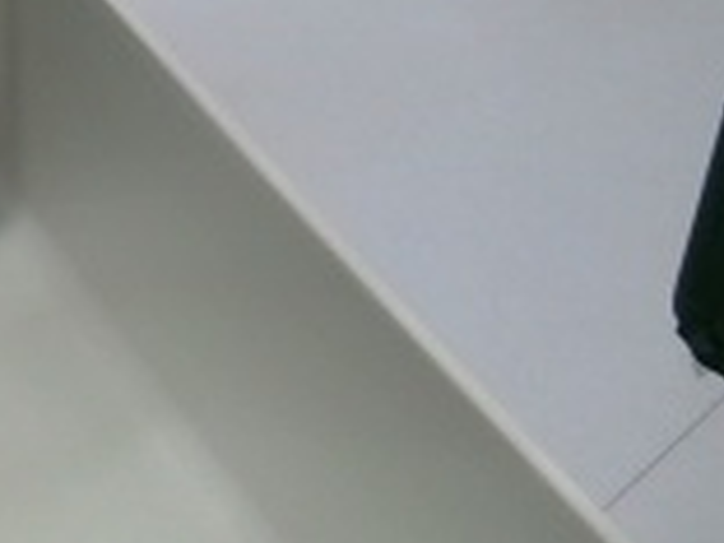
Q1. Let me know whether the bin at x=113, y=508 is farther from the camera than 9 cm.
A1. Yes.

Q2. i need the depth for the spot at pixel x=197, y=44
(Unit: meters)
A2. 0.320 m.

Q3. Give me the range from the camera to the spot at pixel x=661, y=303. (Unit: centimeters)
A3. Roughly 31.5 cm.

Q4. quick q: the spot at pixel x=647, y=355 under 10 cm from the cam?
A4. No.

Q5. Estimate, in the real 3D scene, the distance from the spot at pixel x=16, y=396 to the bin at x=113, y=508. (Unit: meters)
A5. Looks like 0.036 m.

